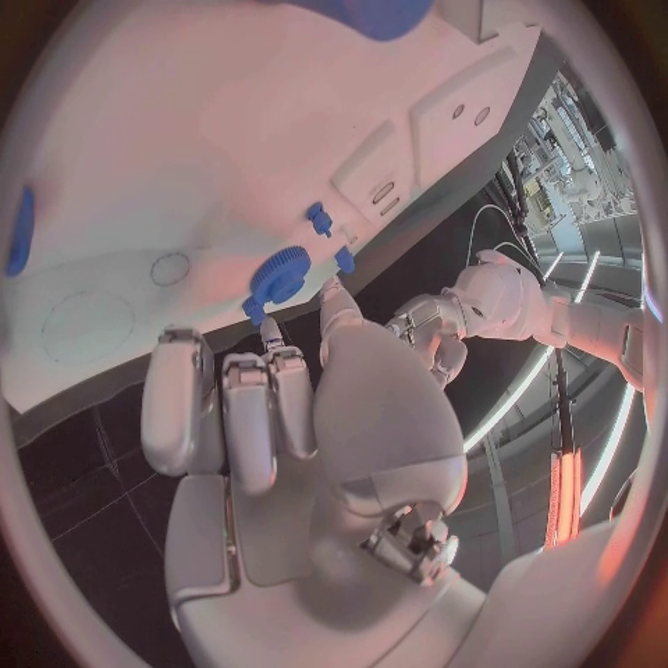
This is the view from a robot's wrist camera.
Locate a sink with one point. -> not in view
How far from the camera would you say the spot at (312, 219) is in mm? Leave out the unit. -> 129
